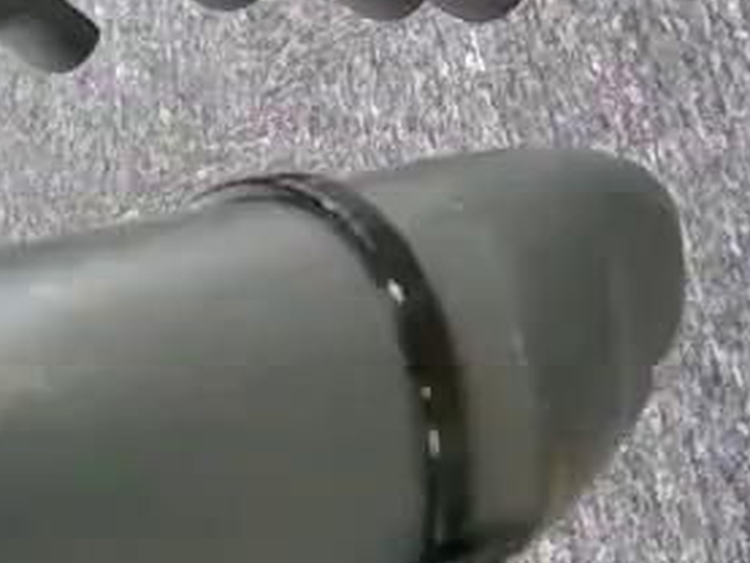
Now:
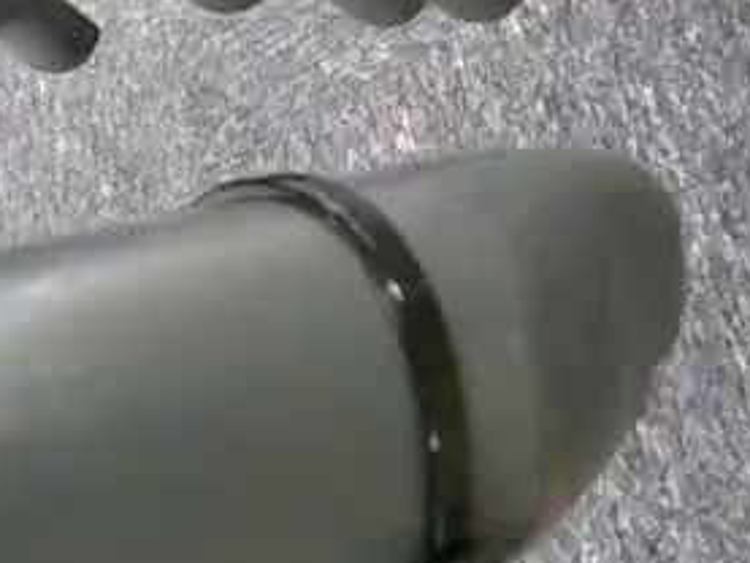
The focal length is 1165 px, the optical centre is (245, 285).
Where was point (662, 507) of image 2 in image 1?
[741, 435]
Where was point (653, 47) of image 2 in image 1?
out of view
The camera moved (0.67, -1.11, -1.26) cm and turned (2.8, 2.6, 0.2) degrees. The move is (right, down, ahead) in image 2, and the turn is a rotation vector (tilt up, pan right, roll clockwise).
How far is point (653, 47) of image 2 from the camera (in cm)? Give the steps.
In image 1: out of view, so can't triangulate
Depth ≈ 62.9 cm
